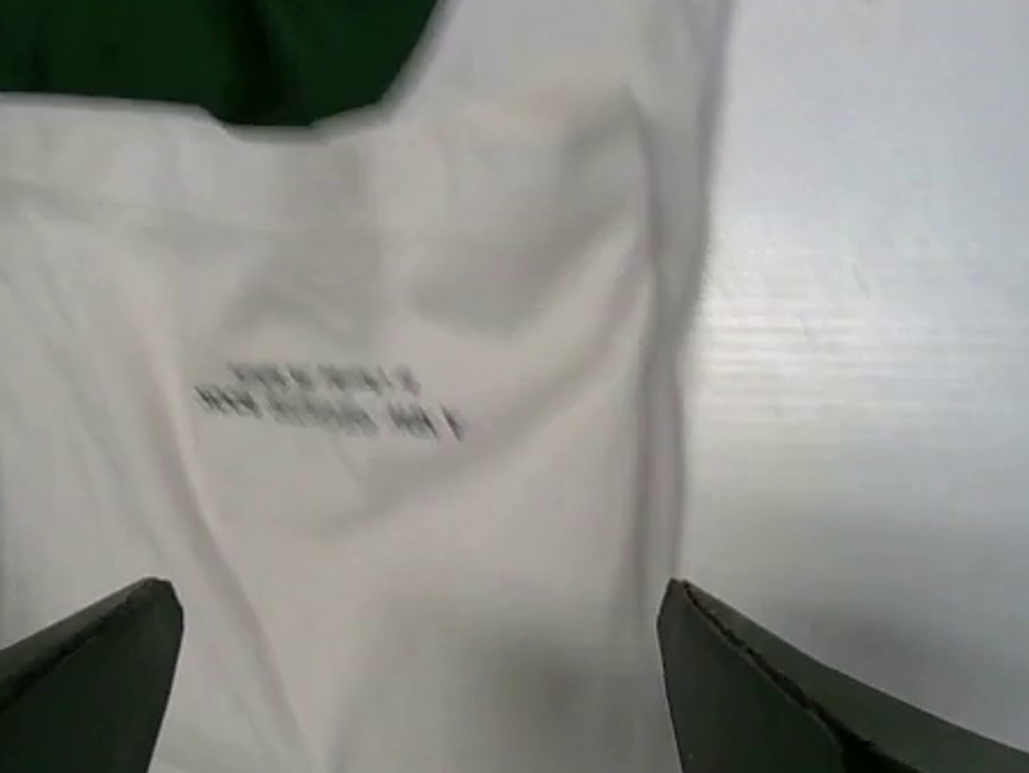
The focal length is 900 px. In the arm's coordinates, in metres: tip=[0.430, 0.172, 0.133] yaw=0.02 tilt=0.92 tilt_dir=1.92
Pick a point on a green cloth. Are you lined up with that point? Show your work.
Green cloth: pixel (254, 33)
Spot straight below the gripper: (598, 550)
Offset right in the image ~ -0.108 m
Offset up in the image ~ 0.161 m
Image right, in the arm's axes = (cos(yaw), sin(yaw)) = (cos(0.02), sin(0.02)) = (1.000, 0.020)
Image up, in the arm's axes = (-sin(yaw), cos(yaw)) = (-0.020, 1.000)
Move = offset right * image right + offset up * image up = -0.108 * (1.000, 0.020) + 0.161 * (-0.020, 1.000) = (-0.111, 0.159) m
New position = tip + move = (0.430, 0.172) + (-0.111, 0.159) = (0.319, 0.331) m
Length of the move = sqrt((-0.111)**2 + 0.159**2) = 0.194 m
Lined up (within 0.02 m)? 0.194 >= 0.02, so no
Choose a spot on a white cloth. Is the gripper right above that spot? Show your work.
White cloth: pixel (341, 378)
Spot straight below the gripper: (598, 550)
Offset right in the image ~ -0.083 m
Offset up in the image ~ 0.052 m
Image right, in the arm's axes = (cos(yaw), sin(yaw)) = (cos(0.02), sin(0.02)) = (1.000, 0.020)
Image up, in the arm's axes = (-sin(yaw), cos(yaw)) = (-0.020, 1.000)
Move = offset right * image right + offset up * image up = -0.083 * (1.000, 0.020) + 0.052 * (-0.020, 1.000) = (-0.084, 0.050) m
New position = tip + move = (0.430, 0.172) + (-0.084, 0.050) = (0.346, 0.222) m
Length of the move = sqrt((-0.084)**2 + 0.050**2) = 0.098 m
Lined up (within 0.02 m)? 0.098 >= 0.02, so no
